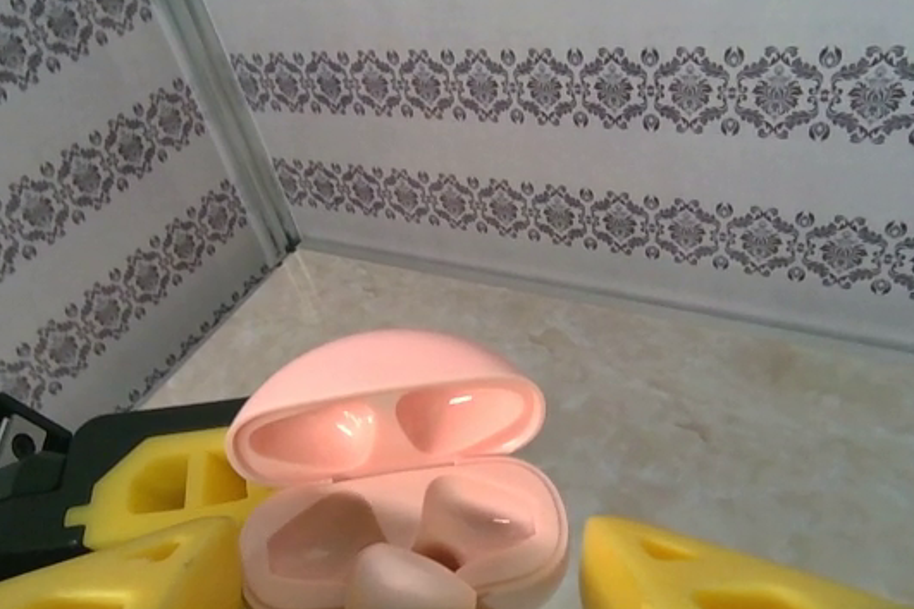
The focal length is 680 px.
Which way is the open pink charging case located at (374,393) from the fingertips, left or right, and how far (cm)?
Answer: 0.5 cm left
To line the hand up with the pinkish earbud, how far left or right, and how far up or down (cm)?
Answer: 0.0 cm left; 0.2 cm down
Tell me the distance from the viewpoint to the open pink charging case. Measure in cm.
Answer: 9.7 cm
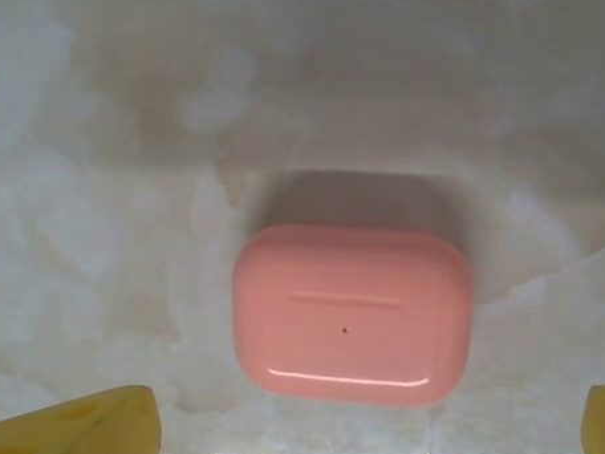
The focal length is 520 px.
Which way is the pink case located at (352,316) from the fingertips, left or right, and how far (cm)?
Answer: 0.4 cm left
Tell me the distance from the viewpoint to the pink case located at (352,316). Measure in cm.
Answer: 12.5 cm
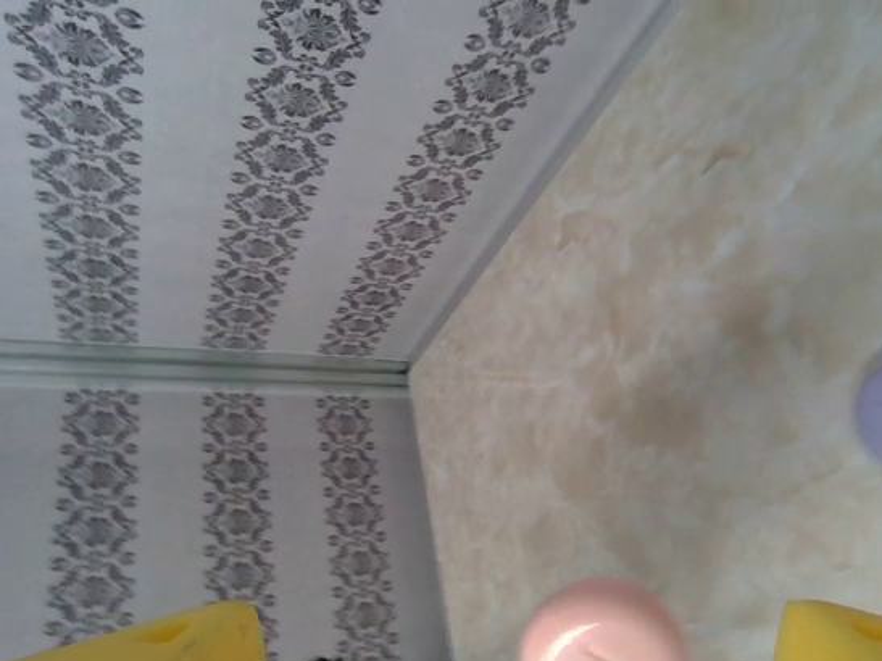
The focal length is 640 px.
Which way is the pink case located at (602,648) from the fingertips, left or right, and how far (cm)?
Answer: 2.3 cm right
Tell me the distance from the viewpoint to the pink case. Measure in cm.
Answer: 17.5 cm
